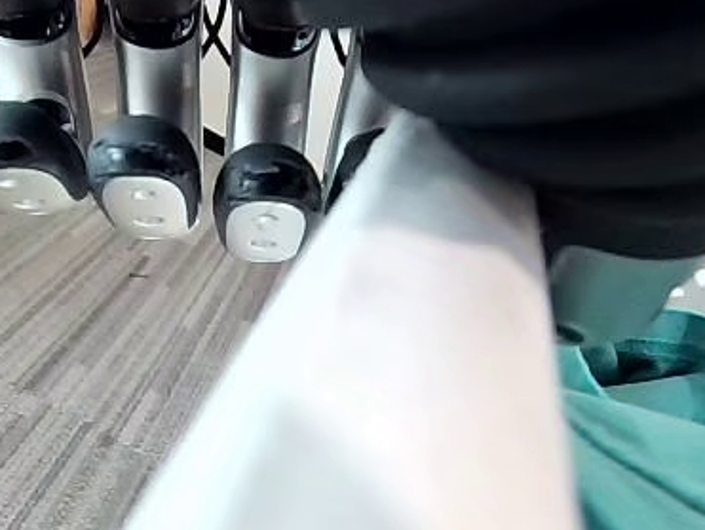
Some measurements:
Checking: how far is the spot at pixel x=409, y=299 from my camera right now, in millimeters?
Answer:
The distance from the camera to the spot at pixel x=409, y=299 is 57 mm.
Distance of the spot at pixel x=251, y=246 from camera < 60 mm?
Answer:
no
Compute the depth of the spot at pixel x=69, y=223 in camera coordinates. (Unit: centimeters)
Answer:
From the viewpoint of this photo, the spot at pixel x=69, y=223 is 87.4 cm away.
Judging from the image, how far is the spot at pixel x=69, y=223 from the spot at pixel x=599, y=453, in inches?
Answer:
The segment joining the spot at pixel x=69, y=223 and the spot at pixel x=599, y=453 has a length of 35.1 in.
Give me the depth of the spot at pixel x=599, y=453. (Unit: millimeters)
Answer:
The distance between the lens and the spot at pixel x=599, y=453 is 160 mm.
